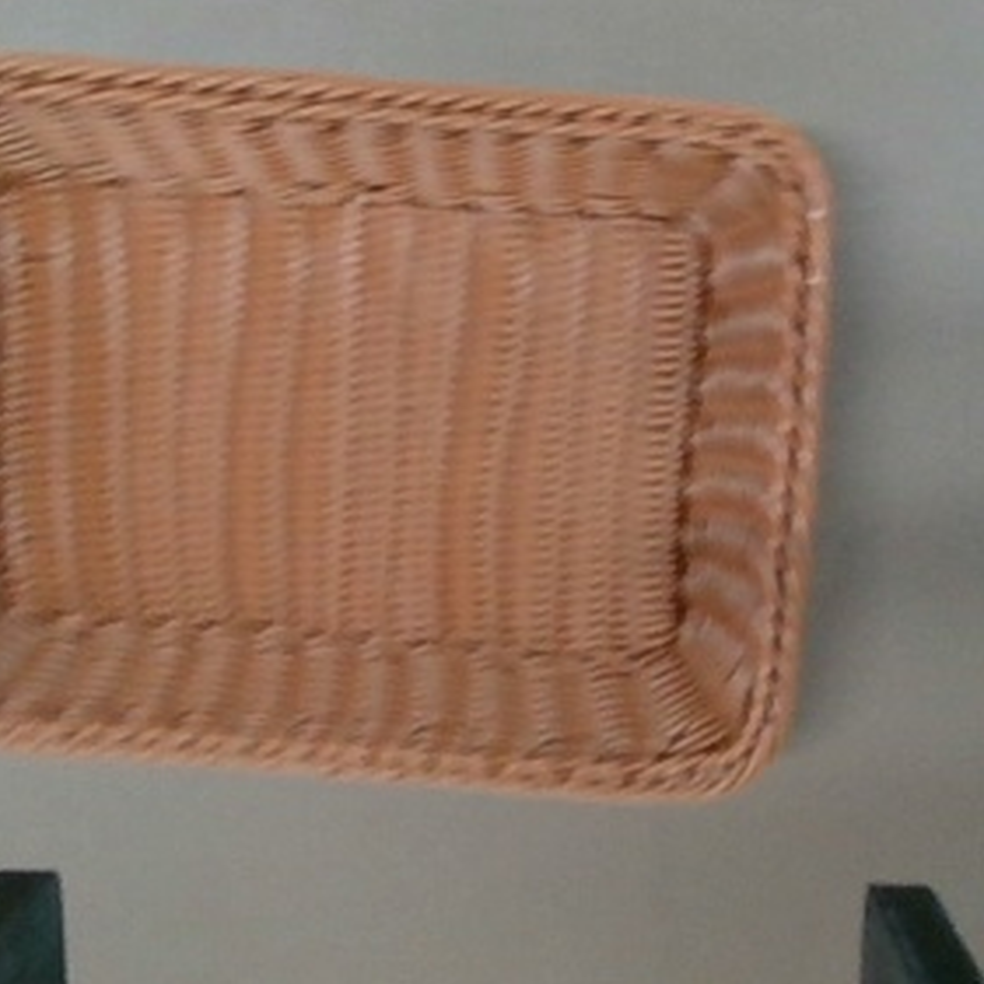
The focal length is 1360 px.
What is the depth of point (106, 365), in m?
0.530
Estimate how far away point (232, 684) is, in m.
0.521
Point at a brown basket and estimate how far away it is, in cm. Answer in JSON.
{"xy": [309, 421], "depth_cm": 53.3}
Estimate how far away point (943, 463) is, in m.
0.539
